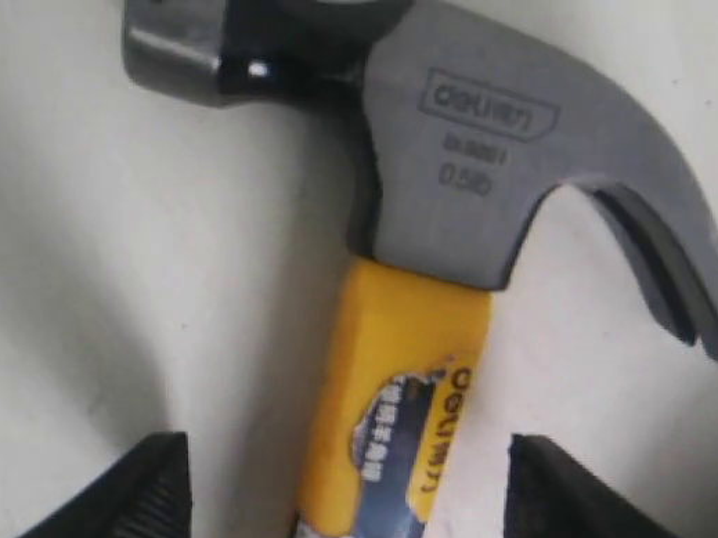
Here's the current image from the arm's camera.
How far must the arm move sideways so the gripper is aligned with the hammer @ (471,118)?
Right by 1.6 cm.
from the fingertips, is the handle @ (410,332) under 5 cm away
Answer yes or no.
Yes.
